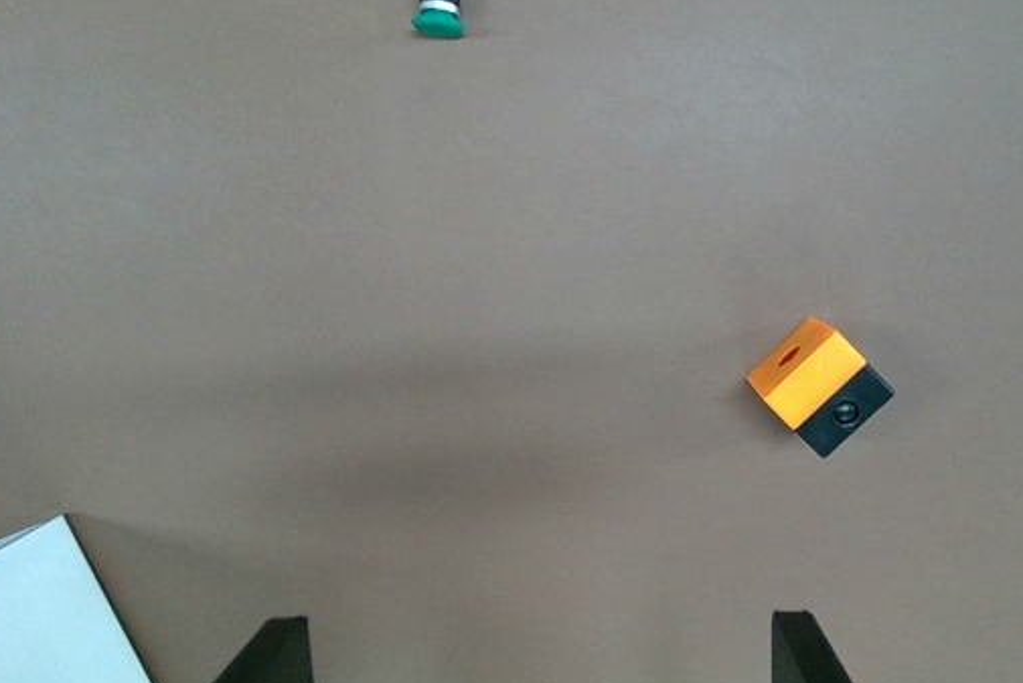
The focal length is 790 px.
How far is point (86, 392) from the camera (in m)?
0.650
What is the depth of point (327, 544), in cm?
67.3
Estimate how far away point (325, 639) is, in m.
0.689
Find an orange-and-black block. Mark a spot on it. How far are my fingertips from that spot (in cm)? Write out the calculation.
Where the fingertips would meet: at (542, 627), depth ≈ 16.4 cm
Orange-and-black block: at (817, 380), depth ≈ 56.5 cm
Forward = object depth - fingertip depth = 56.5 - 16.4 = 40.1 cm
Right of the fingertips ≈ 17.1 cm
Down from the fingertips ≈ -3.2 cm
Distance = √(forward² + right² + down²) = √(40.1² + 17.1² + (-3.2)²) = 43.7 cm
